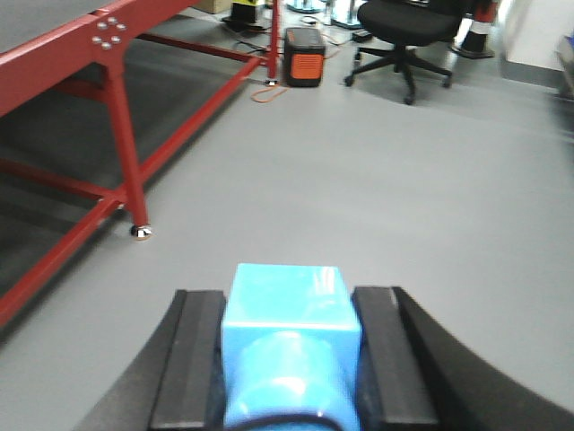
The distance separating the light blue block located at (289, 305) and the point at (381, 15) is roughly 2.63m.
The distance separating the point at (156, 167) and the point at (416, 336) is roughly 1.74m.
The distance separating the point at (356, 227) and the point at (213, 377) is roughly 1.68m.
